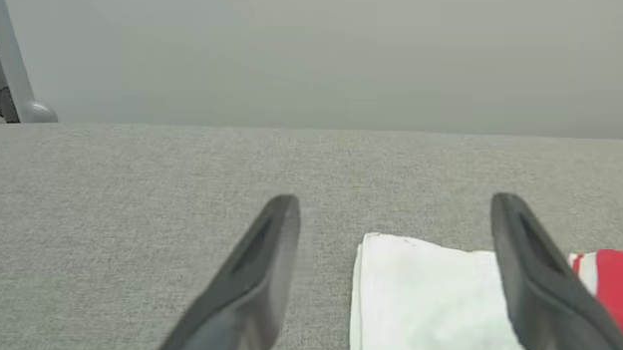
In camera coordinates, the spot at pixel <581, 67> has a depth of 58.4 cm.
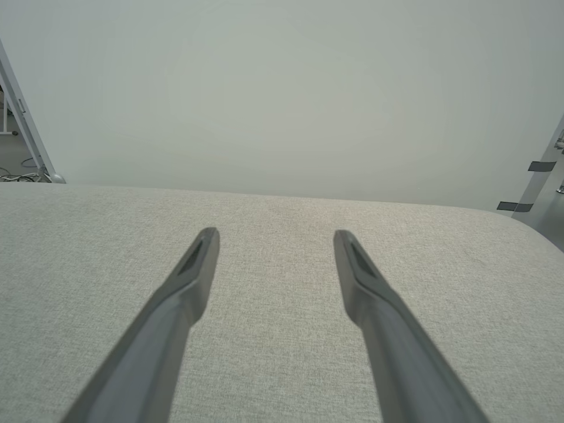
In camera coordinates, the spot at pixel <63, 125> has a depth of 70.7 cm.
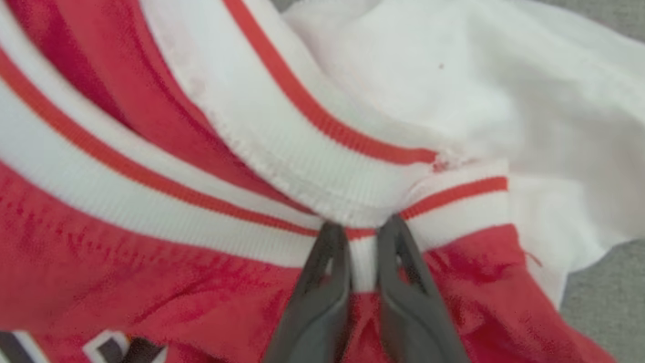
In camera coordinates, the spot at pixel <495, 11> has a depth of 9.8 cm.
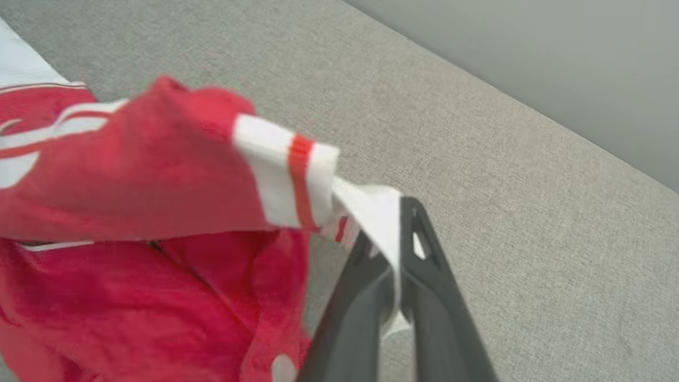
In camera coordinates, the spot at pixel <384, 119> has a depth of 30.9 cm.
